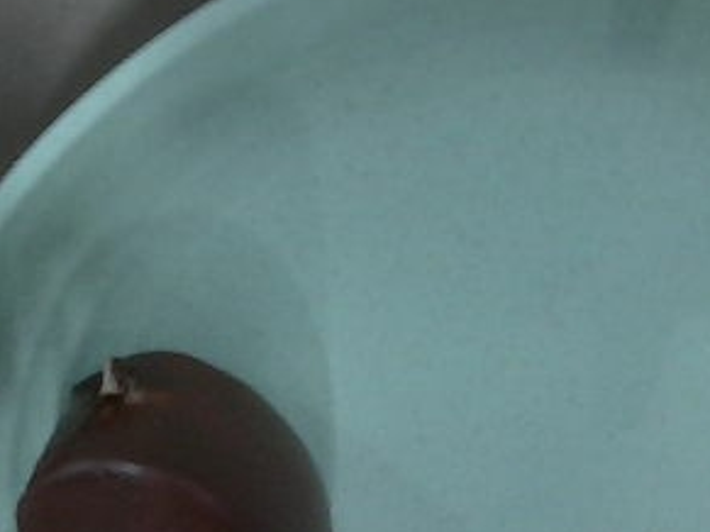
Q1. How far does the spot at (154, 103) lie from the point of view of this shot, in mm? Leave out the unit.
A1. 136

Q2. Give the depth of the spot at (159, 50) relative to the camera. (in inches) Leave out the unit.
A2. 5.0

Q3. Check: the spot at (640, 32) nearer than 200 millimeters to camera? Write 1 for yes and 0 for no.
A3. 1

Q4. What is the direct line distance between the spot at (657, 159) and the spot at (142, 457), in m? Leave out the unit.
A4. 0.083

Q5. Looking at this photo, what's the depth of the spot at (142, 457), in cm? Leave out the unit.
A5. 14.3

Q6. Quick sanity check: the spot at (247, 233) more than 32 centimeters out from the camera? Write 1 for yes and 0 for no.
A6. 0

